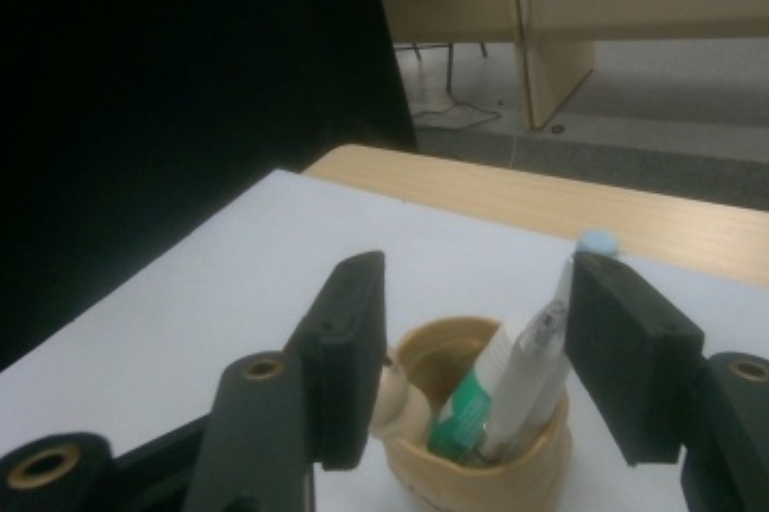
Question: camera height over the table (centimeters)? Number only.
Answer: 24

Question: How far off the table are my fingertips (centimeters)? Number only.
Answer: 16

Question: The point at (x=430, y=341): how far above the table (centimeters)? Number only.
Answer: 7

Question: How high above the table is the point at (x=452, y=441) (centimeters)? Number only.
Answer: 7

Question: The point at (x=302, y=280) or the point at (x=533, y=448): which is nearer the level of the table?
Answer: point at (x=302, y=280)

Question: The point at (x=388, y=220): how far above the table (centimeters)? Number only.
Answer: 0

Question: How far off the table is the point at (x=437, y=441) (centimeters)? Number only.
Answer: 7

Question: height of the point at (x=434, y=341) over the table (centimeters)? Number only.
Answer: 7

